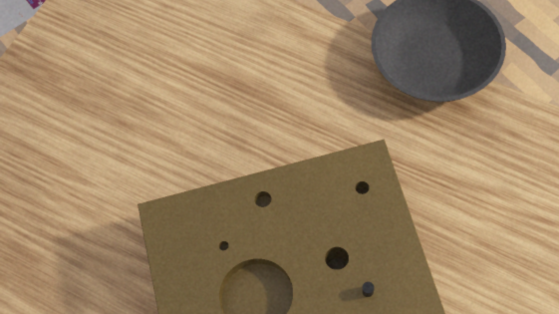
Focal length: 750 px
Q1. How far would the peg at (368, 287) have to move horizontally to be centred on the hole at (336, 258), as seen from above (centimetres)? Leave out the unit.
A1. 2.6

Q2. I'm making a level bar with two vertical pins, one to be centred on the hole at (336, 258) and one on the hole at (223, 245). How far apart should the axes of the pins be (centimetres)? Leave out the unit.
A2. 6.6

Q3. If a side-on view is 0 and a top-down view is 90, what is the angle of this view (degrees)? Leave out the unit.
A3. 63

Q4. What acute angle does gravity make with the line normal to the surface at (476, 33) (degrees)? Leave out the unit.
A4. 39

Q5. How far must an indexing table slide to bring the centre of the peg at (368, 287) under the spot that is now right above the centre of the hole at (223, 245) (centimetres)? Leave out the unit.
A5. 8.8

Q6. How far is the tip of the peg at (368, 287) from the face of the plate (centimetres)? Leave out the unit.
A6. 0.8

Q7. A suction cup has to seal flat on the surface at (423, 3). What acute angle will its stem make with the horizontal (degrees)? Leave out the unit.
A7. 36

